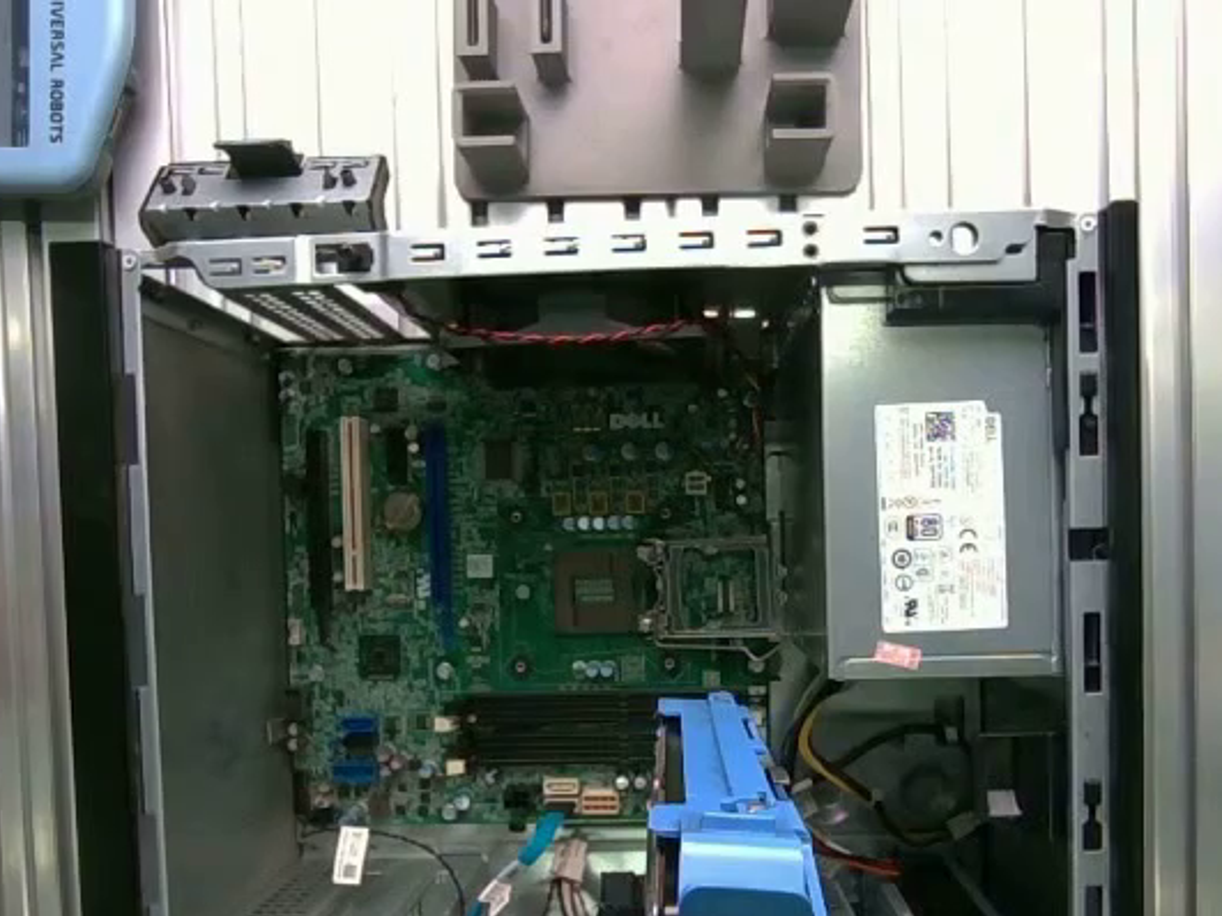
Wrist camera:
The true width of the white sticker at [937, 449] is 4.3 cm.
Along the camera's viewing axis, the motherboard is 45.7 cm out.
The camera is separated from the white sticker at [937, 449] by 30.8 cm.
